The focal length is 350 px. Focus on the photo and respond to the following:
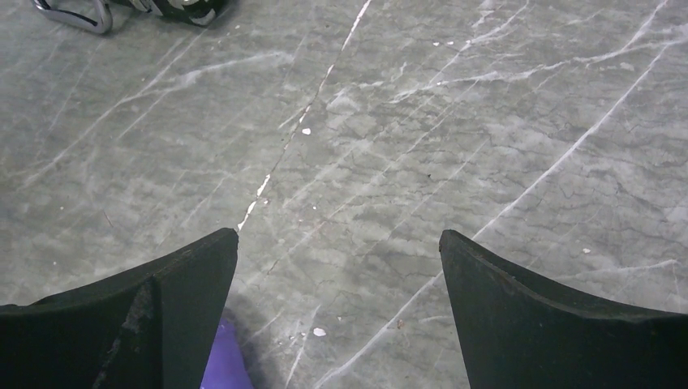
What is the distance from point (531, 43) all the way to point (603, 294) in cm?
18.1

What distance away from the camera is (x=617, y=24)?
25.4cm

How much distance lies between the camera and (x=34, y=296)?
26.2cm

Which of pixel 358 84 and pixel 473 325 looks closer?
pixel 473 325

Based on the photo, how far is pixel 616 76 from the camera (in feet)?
0.796

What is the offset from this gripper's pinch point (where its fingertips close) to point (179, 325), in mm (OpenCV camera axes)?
(-43, 19, -49)

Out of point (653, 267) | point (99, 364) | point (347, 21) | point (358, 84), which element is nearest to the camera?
point (99, 364)

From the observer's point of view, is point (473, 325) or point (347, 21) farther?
point (347, 21)

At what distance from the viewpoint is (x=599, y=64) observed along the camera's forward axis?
24.7 cm

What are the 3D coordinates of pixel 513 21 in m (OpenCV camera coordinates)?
(0.125, -0.132, 0.268)

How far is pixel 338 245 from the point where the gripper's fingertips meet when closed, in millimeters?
90

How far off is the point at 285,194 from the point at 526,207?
0.163 m

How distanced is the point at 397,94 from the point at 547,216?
0.133 m

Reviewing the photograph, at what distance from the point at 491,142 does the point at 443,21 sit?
0.110 m

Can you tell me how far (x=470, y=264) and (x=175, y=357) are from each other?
9.2 cm

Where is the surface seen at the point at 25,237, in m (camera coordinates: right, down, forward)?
(-0.260, 0.036, 0.279)

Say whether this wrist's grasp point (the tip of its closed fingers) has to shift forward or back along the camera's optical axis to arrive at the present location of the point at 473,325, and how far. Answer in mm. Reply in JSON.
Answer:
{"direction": "back", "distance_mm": 39}

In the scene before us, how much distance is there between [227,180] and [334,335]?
137 mm

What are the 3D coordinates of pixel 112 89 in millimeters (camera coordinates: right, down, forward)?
(-213, -92, 311)

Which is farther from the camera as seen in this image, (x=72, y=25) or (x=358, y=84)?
(x=72, y=25)

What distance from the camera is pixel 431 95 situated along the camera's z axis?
0.854ft

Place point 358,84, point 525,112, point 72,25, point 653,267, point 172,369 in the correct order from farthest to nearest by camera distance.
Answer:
point 72,25 → point 358,84 → point 525,112 → point 653,267 → point 172,369

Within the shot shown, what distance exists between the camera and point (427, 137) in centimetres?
25.0

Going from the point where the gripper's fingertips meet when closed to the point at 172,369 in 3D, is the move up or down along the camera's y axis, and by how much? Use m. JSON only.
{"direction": "down", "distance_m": 0.030}

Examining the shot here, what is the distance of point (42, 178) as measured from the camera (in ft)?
0.964

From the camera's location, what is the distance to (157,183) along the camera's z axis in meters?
0.274

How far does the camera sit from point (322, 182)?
253 millimetres
